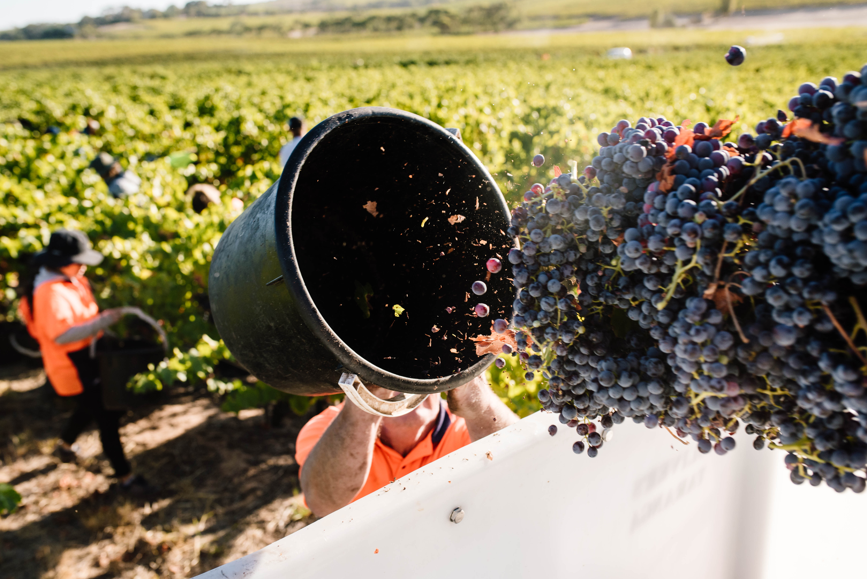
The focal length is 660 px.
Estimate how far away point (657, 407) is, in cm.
111.8
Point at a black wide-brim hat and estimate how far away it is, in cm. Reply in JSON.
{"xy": [68, 250], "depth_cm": 301.2}
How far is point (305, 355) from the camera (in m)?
1.392
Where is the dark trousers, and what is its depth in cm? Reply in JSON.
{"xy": [95, 413], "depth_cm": 316.8}
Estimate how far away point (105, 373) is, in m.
3.156
